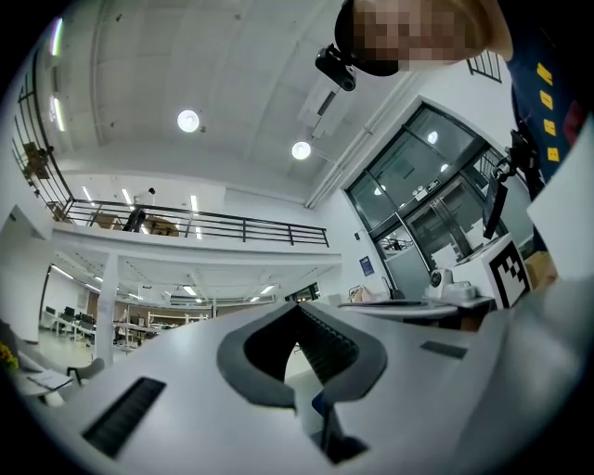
Q: Kindly provide the distance between the spot at pixel 366,249 and the spot at pixel 313,223. Measure in feet. Leave out the unit.
A: 6.6
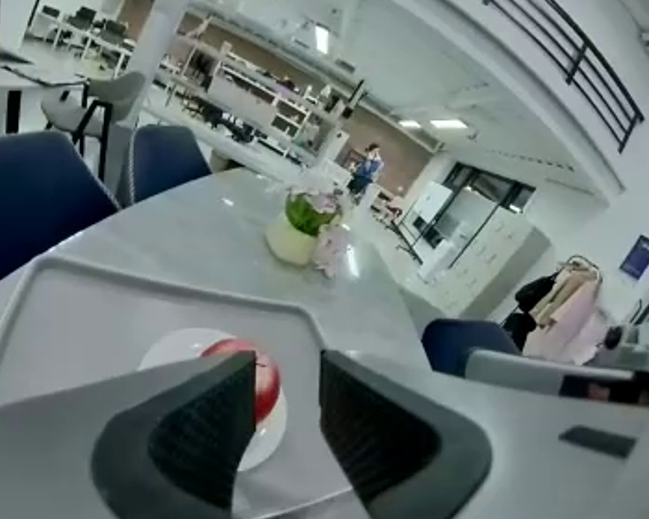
Q: Kindly provide the distance between the spot at pixel 180,329 and the spot at pixel 54,45. Measure in feet. Leave out the unit.
A: 23.3
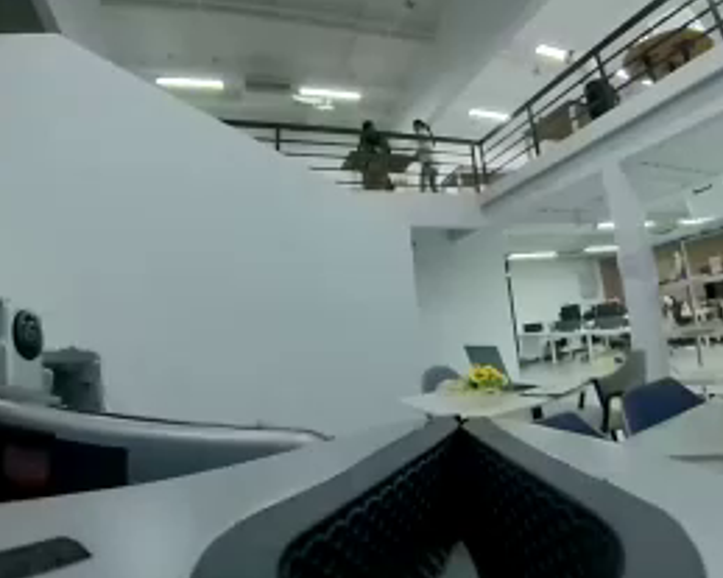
Q: Kindly provide the distance between the spot at pixel 255,322 and the spot at pixel 434,1. Measure in feet. Leave out the unit.
A: 16.7
